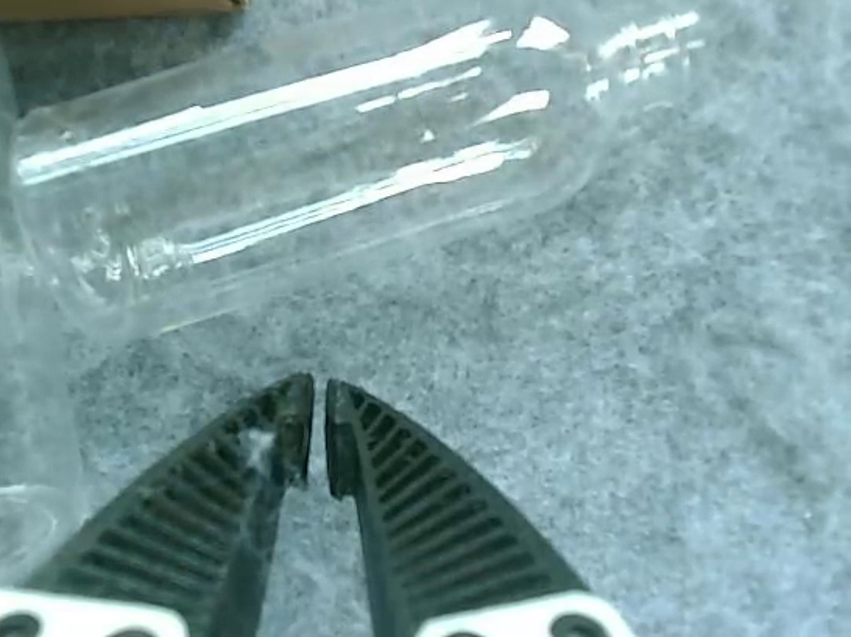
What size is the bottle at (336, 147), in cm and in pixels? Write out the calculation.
Real size ≈ 14.1 cm
Edge pixels: (31, 241), (700, 36)
Size in pixels = √((700 - 31)² + (241 - 36)²) = 700 px
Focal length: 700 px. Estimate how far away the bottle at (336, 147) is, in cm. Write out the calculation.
Depth = focal length × real size / size in pixels = 700 × 14.1 / 700 = 14.1 cm
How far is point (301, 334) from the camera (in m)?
0.138
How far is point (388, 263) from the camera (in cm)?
13.9
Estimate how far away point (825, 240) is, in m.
0.135
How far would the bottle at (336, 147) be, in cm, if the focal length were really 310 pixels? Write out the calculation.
Depth = focal length × real size / size in pixels = 310 × 14.1 / 700 = 6.2 cm
